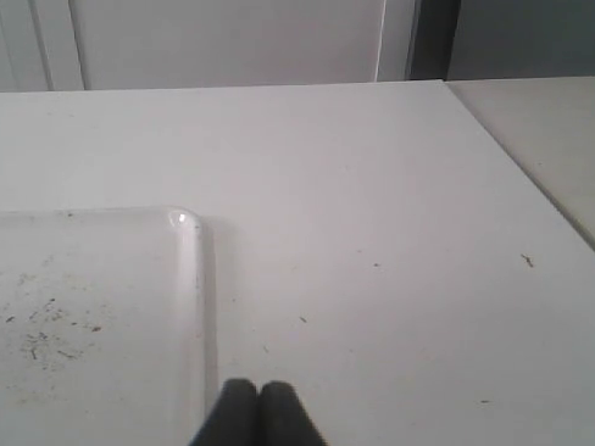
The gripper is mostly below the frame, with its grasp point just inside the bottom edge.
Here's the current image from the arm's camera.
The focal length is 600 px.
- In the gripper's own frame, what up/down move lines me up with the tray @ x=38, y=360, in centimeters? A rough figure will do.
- Down: 10 cm
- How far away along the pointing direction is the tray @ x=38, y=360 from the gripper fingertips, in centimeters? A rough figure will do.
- Roughly 21 cm
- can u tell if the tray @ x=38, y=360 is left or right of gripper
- Left
